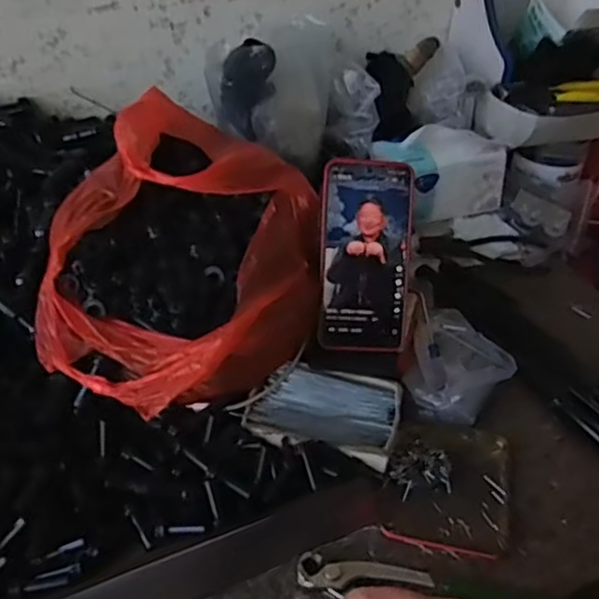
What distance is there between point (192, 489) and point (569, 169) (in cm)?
65.0

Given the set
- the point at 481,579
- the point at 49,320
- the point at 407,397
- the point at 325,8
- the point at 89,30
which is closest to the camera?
the point at 481,579

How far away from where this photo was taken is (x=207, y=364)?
0.506 m

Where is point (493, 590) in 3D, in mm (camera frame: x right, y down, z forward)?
(145, 217, 476)

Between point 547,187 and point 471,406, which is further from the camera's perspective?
point 547,187

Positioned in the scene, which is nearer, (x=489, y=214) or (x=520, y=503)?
(x=520, y=503)

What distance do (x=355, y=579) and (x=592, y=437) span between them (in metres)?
0.266

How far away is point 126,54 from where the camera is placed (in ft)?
2.542

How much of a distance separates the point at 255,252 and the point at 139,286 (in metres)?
0.101

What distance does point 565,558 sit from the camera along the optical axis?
1.620 feet

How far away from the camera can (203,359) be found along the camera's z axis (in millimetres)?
505

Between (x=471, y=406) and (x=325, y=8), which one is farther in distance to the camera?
(x=325, y=8)

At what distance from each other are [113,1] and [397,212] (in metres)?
0.411

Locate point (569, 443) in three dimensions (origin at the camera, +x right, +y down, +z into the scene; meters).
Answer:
(0.247, 0.132, 0.581)

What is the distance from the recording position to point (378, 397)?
57.8 cm

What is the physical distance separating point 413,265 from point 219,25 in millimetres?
365

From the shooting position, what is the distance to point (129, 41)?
767 millimetres

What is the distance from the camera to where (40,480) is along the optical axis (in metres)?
0.490

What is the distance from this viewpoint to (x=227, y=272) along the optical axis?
21.79 inches

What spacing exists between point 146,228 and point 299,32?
31.9cm

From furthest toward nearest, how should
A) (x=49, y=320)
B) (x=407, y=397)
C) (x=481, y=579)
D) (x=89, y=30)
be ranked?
(x=89, y=30) → (x=407, y=397) → (x=49, y=320) → (x=481, y=579)

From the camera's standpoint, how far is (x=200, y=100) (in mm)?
846

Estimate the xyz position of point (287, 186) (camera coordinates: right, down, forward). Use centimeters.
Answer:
(-0.9, -9.7, 57.5)
